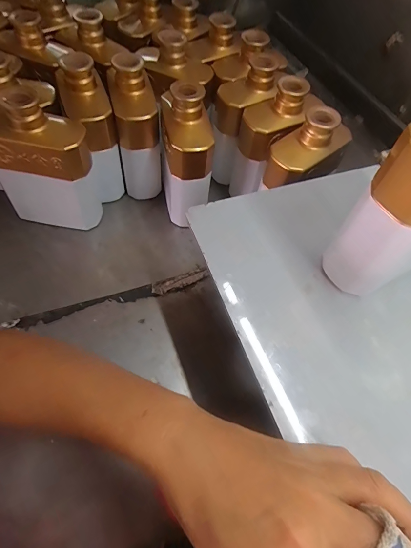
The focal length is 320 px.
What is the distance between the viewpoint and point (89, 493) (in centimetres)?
30.4

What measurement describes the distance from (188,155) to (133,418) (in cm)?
27.4

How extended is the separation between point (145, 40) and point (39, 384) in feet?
1.600

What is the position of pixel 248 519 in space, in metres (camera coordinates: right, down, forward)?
(0.020, 0.115, 0.151)

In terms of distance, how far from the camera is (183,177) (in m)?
0.383

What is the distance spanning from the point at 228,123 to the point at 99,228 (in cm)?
22.6

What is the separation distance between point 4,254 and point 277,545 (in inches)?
16.90

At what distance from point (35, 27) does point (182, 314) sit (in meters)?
0.435

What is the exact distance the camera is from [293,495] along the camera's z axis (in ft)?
0.513

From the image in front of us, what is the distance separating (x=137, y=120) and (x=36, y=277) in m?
0.231

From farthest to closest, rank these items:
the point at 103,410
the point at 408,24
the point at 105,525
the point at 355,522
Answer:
the point at 408,24 → the point at 105,525 → the point at 103,410 → the point at 355,522

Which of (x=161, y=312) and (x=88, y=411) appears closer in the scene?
(x=88, y=411)

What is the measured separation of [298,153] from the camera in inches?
14.01

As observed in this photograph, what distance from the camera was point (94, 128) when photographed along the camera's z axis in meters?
0.361

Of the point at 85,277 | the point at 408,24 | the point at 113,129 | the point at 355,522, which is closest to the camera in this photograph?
the point at 355,522

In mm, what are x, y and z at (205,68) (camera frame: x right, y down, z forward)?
(0, -272, 424)

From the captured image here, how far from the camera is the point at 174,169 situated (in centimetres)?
37.4

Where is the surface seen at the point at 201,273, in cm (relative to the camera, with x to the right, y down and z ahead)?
(-0.5, -0.1, 42.5)

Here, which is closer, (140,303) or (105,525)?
(105,525)

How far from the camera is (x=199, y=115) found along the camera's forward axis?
361mm

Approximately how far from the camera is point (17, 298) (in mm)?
391

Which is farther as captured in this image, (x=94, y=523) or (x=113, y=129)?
(x=113, y=129)

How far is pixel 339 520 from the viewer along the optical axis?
152 mm
